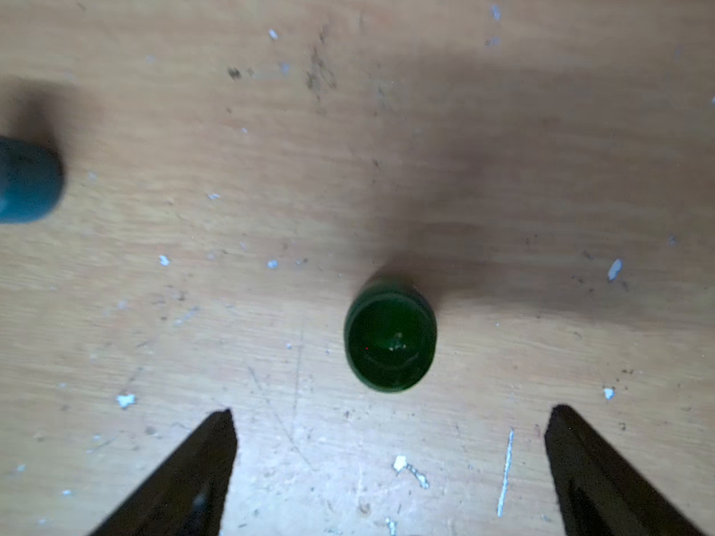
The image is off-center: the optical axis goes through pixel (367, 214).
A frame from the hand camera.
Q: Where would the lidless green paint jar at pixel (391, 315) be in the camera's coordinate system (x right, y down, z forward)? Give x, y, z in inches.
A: (0.1, 1.2, 4.9)
